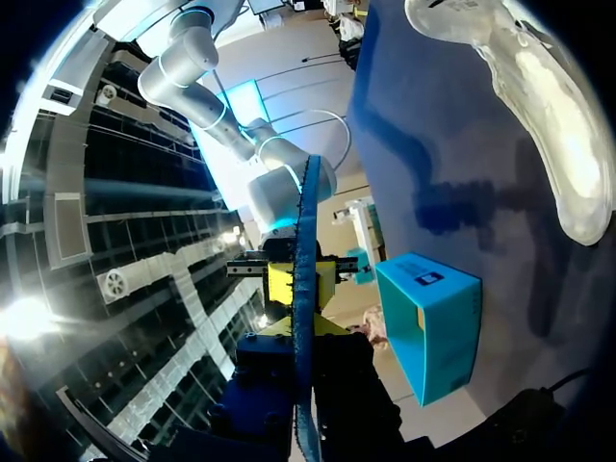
<question>What's the camera depth reading for the spot at pixel [242, 72]?</question>
<answer>approximately 1.8 metres</answer>
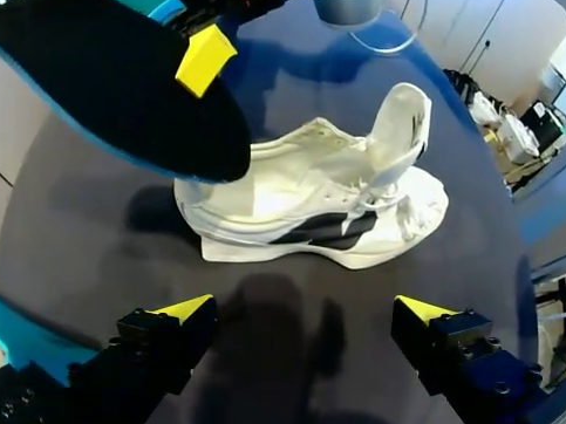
<question>What's the camera depth reading for the spot at pixel [229, 364]?</question>
<answer>approximately 0.2 metres</answer>
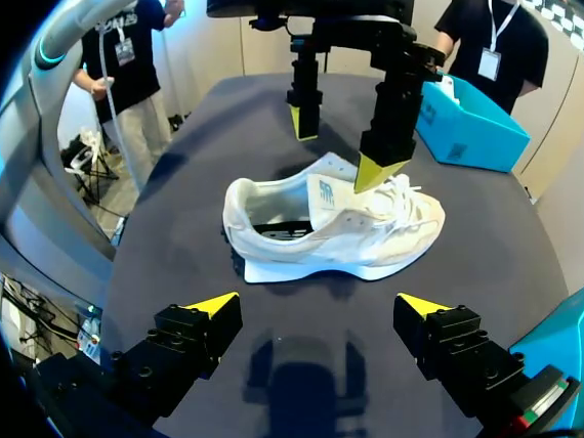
<question>What's the camera depth reading for the spot at pixel [225, 365]?</question>
<answer>approximately 0.2 metres</answer>
